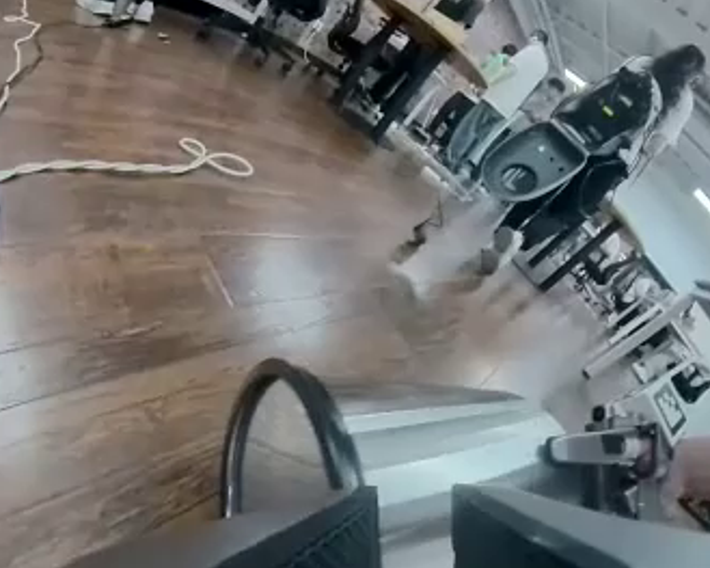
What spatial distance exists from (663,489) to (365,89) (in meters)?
3.118

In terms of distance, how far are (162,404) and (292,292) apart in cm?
29.0

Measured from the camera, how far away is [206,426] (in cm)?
33.1

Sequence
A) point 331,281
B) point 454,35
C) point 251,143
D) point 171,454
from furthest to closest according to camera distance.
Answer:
point 454,35, point 251,143, point 331,281, point 171,454

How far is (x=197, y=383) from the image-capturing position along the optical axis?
0.364m

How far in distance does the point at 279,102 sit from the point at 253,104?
23.2cm

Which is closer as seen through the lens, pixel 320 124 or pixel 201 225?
pixel 201 225

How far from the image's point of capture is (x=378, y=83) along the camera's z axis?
263.0cm

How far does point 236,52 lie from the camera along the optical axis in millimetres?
1686

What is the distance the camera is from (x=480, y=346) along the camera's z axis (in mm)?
821

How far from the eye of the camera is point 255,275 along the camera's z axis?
1.815 ft

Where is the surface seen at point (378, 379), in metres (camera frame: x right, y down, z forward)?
(0.037, 0.159, 0.532)

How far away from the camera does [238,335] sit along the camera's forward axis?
44.6 cm

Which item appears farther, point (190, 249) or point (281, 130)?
point (281, 130)

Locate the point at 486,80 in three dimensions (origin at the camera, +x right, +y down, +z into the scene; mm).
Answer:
(678, -1166, 1626)

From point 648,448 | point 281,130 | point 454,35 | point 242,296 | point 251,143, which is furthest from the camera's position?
point 454,35

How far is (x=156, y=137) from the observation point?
0.682 meters

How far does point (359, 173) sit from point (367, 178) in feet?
0.143

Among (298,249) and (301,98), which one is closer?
(298,249)

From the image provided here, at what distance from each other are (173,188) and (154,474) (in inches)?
19.75

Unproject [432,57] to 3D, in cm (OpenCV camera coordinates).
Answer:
(40.5, -138.3, 178.4)

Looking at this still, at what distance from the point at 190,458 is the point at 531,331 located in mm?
1246

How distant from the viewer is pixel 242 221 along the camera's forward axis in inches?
25.17
